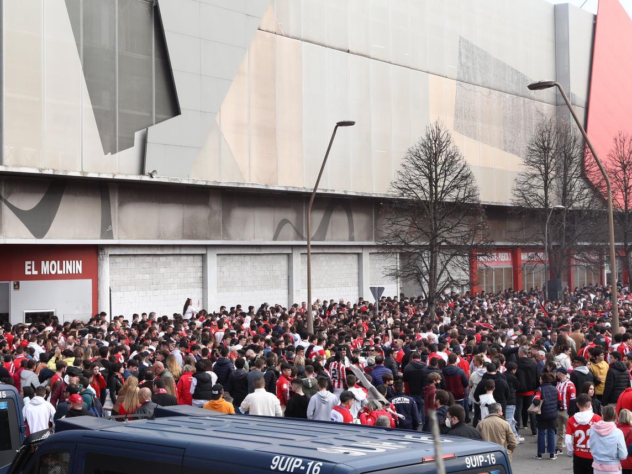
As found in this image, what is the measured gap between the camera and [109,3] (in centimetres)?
3440

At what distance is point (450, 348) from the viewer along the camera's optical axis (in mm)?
19047

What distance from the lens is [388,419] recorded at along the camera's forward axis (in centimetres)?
1193

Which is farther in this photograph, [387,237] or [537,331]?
[387,237]

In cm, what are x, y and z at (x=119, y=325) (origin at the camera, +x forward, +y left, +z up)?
(2649, 572, -256)

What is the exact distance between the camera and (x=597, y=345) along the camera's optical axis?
17248mm

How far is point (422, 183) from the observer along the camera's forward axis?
44.5 meters

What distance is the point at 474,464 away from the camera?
6.14m

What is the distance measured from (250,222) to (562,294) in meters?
14.8

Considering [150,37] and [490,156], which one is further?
[490,156]

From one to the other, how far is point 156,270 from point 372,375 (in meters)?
22.6

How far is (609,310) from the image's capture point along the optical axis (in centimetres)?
3613

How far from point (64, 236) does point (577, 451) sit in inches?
1009

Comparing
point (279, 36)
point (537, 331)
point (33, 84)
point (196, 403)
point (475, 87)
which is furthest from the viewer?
point (475, 87)

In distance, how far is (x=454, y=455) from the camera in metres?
6.07

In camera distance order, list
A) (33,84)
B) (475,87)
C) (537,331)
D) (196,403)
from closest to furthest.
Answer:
(196,403) → (537,331) → (33,84) → (475,87)

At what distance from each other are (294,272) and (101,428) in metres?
36.9

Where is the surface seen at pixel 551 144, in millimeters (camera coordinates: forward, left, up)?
(51439, -13378, 5271)

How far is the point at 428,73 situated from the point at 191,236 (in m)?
19.5

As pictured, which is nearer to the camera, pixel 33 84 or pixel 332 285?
pixel 33 84

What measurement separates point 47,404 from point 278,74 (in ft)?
99.6

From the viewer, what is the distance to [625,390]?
13129 millimetres

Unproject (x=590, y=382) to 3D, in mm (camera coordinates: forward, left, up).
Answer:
(14076, -4219, -2225)
